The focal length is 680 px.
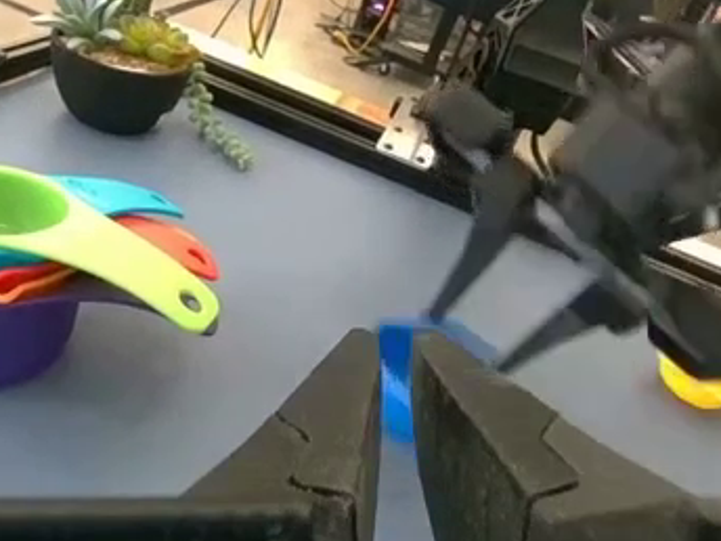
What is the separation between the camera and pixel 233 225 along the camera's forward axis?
450 mm

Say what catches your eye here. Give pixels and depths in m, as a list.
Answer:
- small potted plant (124, 55): 0.457 m

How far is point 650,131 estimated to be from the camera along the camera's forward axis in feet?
0.91

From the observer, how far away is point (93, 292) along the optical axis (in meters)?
0.27

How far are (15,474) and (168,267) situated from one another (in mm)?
97

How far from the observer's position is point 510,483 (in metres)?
0.06

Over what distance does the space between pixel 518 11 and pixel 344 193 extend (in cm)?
19.6

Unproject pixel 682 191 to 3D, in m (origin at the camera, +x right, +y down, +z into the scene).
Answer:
(0.130, -0.032, 0.278)

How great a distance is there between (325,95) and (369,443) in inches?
25.32

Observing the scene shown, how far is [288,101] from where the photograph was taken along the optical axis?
637mm

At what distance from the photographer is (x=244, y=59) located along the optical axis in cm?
68.2

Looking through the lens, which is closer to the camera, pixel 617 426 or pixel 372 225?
pixel 617 426

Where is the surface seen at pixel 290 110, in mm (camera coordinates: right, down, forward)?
(-65, -146, 613)

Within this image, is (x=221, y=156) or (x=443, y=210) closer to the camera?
(x=221, y=156)

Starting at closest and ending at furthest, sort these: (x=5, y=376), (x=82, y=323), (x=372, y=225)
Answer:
(x=5, y=376)
(x=82, y=323)
(x=372, y=225)

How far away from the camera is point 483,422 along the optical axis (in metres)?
0.07

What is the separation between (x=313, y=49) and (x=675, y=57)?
131.54 inches

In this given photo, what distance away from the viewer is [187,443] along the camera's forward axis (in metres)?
0.30
